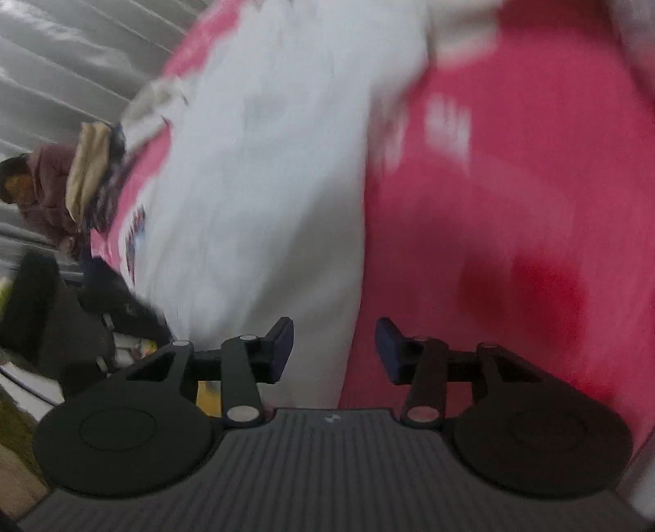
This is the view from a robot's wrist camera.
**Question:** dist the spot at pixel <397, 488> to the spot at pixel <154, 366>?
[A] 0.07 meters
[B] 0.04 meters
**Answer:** [A]

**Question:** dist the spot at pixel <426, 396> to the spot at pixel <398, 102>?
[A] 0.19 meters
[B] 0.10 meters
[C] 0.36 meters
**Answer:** [A]

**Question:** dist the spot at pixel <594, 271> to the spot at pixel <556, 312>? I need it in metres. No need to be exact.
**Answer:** 0.03 meters

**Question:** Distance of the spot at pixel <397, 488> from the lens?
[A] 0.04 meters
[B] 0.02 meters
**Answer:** [A]

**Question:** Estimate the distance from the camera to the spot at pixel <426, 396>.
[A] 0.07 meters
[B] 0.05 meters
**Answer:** [A]

